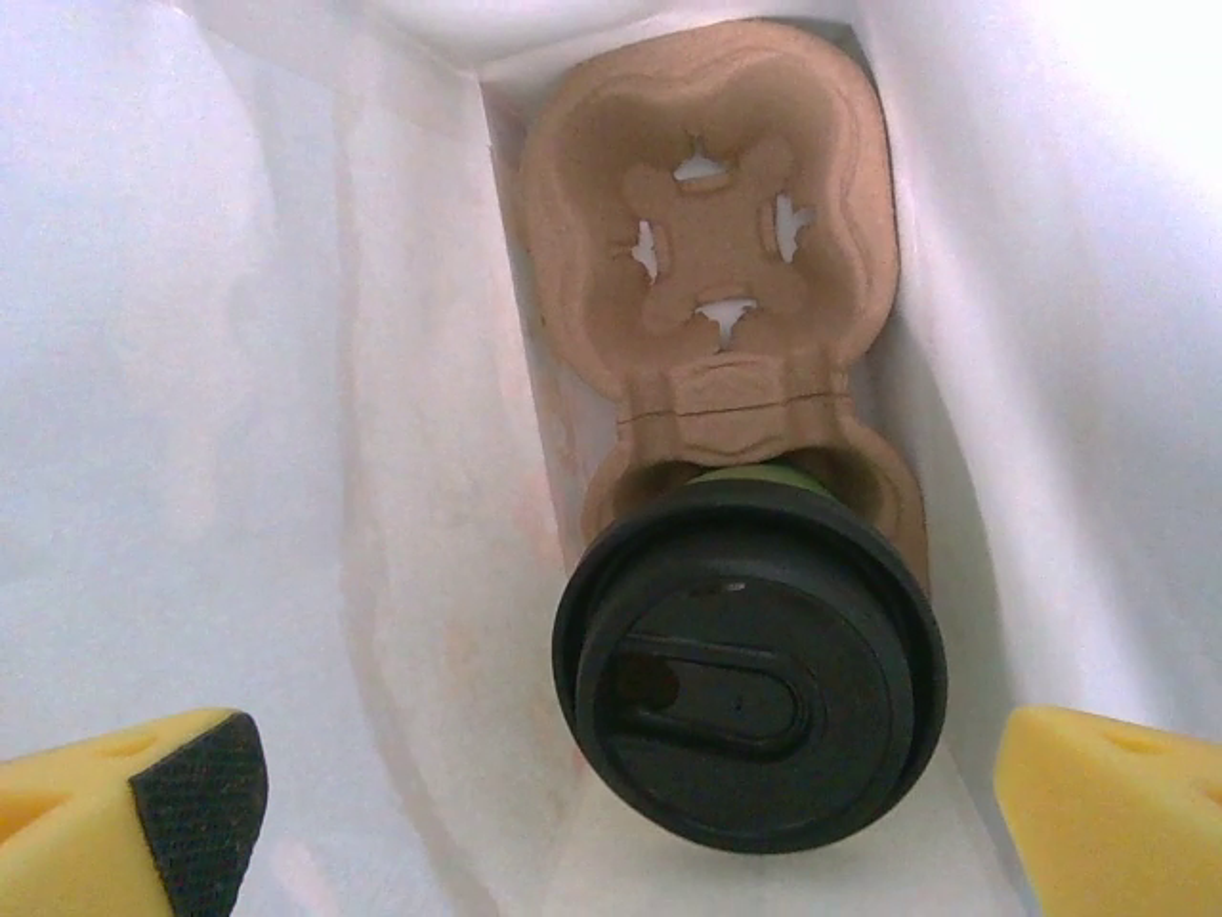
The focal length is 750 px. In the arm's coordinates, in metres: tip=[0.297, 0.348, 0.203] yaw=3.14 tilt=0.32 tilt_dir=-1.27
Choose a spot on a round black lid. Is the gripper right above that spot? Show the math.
Round black lid: pixel (749, 660)
Going straight down, the gripper lands at: (653, 584)
Gap right in the picture ≈ 0.020 m
Gap up in the picture ≈ -0.016 m
Picture right, in the arm's axes = (cos(yaw), sin(yaw)) = (cos(3.14), sin(3.14)) = (-1.000, 0.002)
Picture up, in the arm's axes = (-sin(yaw), cos(yaw)) = (-0.002, -1.000)
Move = gap right × picture right + gap up × picture up = 0.020 × (-1.000, 0.002) + (-0.016) × (-0.002, -1.000) = (-0.020, 0.016) m
New position = tip + move = (0.297, 0.348) + (-0.020, 0.016) = (0.277, 0.364) m
Distance to move = √((-0.020)² + 0.016²) = 0.026 m
Lined up (within 0.02 m)? 0.026 ≥ 0.02, so no
